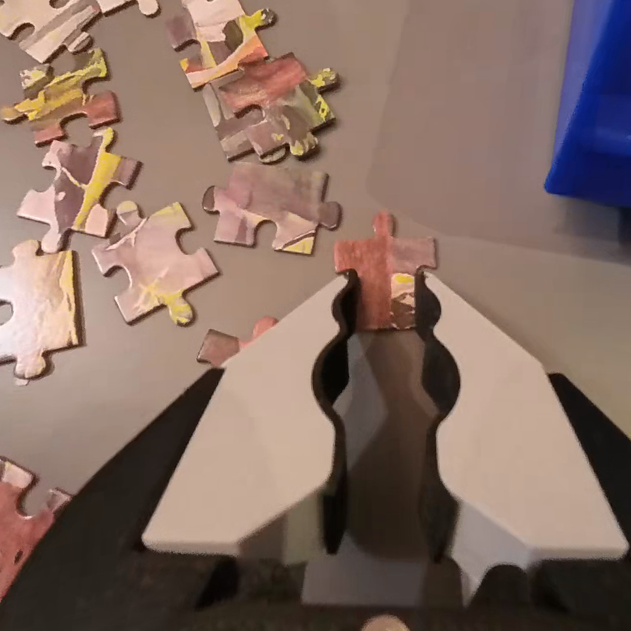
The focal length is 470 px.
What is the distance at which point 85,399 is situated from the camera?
0.532 feet

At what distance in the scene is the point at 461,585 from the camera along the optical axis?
0.416 feet

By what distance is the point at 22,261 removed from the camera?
0.584 ft

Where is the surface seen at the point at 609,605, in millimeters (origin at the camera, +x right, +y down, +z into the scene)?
(36, 35, 52)

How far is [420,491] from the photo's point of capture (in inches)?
5.33

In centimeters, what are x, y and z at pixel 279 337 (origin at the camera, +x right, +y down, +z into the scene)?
(-0.7, 0.5, 10.6)

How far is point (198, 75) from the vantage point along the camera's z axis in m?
0.188

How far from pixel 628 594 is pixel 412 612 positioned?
2.8cm

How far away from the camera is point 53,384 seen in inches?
6.51

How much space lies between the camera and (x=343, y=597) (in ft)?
0.434

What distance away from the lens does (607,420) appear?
75mm

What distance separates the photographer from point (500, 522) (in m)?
0.063

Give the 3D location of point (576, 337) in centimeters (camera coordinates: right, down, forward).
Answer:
(8.3, 0.7, 13.8)
